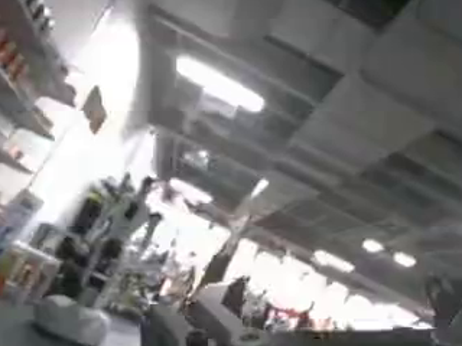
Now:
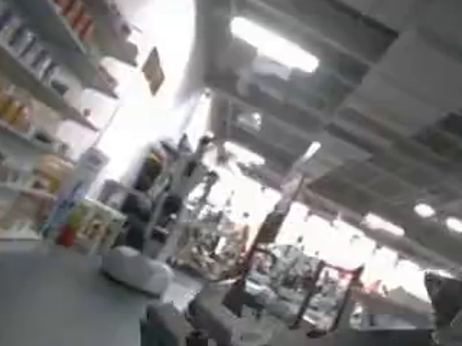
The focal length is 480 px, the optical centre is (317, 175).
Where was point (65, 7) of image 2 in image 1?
out of view
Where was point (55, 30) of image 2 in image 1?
out of view
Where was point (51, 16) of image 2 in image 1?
out of view
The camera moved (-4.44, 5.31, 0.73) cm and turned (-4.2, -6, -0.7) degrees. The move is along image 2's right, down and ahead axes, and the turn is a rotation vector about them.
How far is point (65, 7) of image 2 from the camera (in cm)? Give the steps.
Match in image 1: out of view, so can't triangulate
Depth ≈ 280.6 cm
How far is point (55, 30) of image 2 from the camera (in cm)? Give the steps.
Match in image 1: out of view, so can't triangulate
Depth ≈ 298.3 cm
